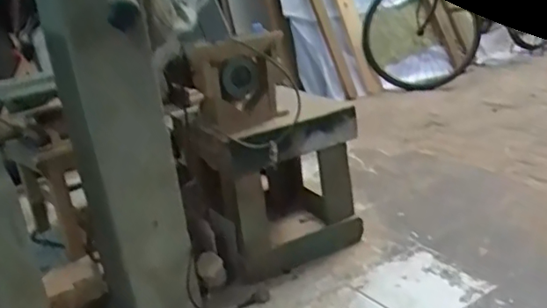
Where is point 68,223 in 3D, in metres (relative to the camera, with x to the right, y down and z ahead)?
(-0.796, 0.268, 2.217)

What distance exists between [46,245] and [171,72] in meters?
0.792

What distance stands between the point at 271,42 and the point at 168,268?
2.200 ft

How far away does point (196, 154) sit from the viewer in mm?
1683

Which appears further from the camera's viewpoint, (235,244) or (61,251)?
(61,251)

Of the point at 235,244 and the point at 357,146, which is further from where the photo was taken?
the point at 357,146

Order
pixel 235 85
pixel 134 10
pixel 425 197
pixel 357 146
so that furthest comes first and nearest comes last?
1. pixel 357 146
2. pixel 425 197
3. pixel 235 85
4. pixel 134 10

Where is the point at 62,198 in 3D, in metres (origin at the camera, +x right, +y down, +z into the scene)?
(-0.765, 0.161, 2.076)

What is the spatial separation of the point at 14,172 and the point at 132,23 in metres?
1.397

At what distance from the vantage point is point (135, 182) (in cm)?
134.9

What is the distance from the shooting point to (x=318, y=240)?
5.740 ft

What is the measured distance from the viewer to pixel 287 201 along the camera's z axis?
6.744 feet

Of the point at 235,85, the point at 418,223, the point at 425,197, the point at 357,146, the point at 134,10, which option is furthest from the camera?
the point at 357,146

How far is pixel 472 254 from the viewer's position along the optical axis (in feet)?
5.632

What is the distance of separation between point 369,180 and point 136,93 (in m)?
1.257

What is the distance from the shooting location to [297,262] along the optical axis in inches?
67.88

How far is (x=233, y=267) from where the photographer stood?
64.83 inches

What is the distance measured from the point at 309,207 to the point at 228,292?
615 mm

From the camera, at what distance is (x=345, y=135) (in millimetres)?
1751

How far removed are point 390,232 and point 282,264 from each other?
394 millimetres

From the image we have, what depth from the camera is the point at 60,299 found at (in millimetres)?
1654

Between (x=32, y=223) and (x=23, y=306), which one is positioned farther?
(x=32, y=223)

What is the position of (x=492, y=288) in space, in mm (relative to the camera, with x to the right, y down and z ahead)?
(590, 360, 1537)
